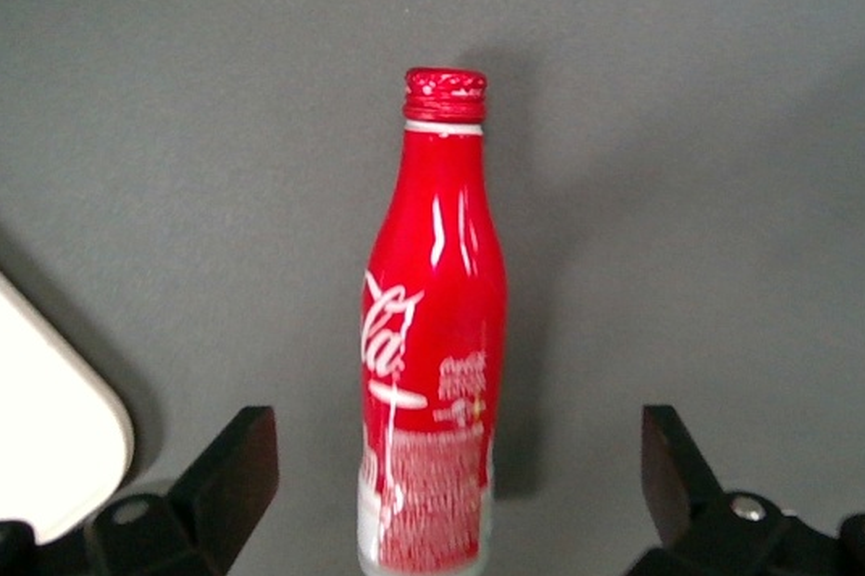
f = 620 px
1. From this vantage point, how far off is the bottle seen at (433, 357) (meters)? Digits only.
0.181
2. what's the forward distance to the tray seen at (34, 417) from the fingertips along the gripper's axis
In meters, please. Digits only.
0.092
3. Determine the left-right offset of the bottle seen at (433, 357) from the fingertips. In meters, please. Digits only. Use signs: + is right.
-0.007
4. How far does the tray seen at (34, 417) sit to either side of the jaws (meters)? Digits only. Use signs: + is right.
-0.179
5. Tell me the up/down offset of the bottle seen at (433, 357) relative to the end effector's line of sight in the wrist image. In meters, please. Digits only. Positive means up.
+0.005
